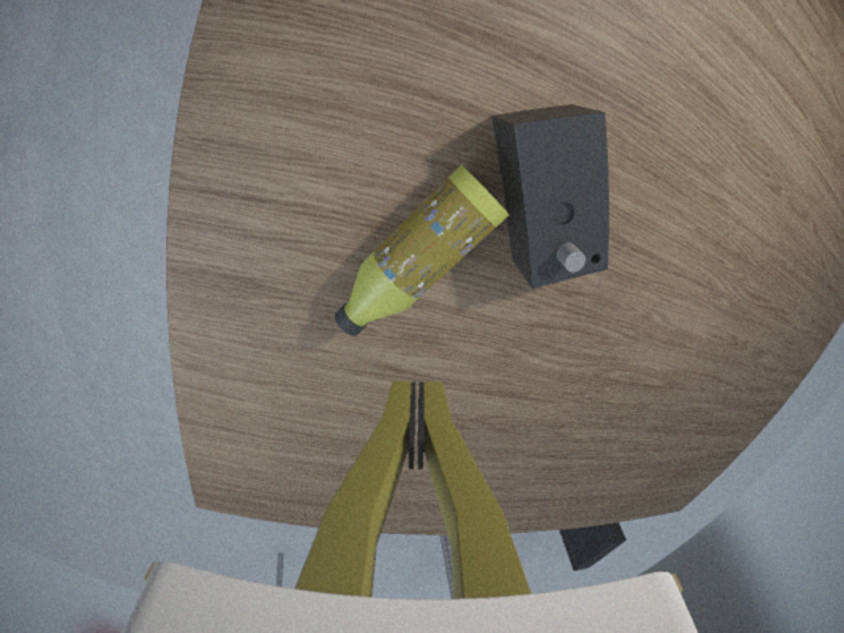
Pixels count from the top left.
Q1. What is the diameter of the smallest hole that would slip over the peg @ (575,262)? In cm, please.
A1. 1.9

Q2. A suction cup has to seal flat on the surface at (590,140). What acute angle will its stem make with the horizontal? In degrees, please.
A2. 90

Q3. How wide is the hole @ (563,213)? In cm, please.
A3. 2.1

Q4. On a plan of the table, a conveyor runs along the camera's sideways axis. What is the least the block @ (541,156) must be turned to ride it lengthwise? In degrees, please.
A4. 78

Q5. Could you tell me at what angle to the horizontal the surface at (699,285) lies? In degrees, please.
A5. 0

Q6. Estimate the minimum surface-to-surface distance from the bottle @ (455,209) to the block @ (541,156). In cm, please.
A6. 0.8

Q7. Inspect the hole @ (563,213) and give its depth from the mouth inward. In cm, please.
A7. 0.4

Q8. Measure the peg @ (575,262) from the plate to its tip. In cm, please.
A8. 1.8

